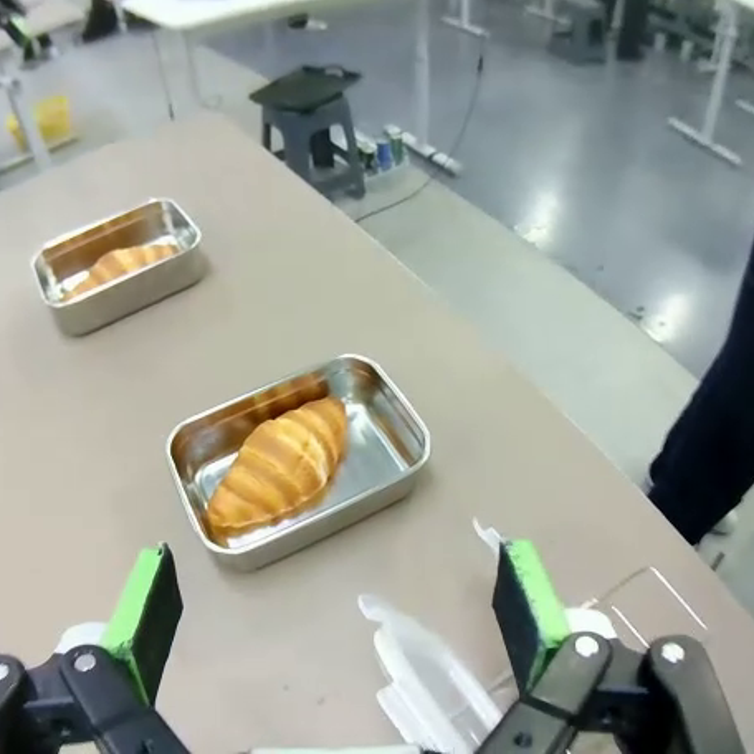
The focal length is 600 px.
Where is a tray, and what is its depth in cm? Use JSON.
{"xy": [387, 448], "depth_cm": 49.8}
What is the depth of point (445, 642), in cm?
38.2
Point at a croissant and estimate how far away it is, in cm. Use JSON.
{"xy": [281, 472], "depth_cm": 45.0}
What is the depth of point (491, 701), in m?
0.33
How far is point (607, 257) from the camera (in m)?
1.87
